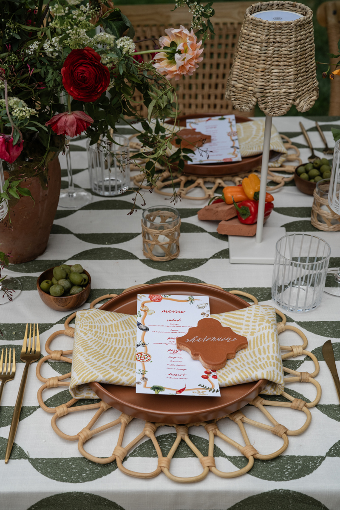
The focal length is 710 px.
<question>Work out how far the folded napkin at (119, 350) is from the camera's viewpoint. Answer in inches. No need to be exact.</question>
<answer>The camera is 39 in from the folded napkin at (119, 350).</answer>
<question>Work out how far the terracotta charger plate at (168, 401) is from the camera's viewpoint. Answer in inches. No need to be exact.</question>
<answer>The camera is 37 in from the terracotta charger plate at (168, 401).</answer>
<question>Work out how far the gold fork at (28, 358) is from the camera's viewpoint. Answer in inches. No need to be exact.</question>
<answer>The camera is 40 in from the gold fork at (28, 358).</answer>
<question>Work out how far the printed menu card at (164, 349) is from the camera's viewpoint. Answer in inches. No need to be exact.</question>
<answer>The camera is 39 in from the printed menu card at (164, 349).</answer>
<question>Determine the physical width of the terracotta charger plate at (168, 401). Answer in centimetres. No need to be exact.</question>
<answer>Roughly 23 cm.</answer>
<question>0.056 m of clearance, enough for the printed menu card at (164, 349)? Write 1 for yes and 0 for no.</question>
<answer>0</answer>
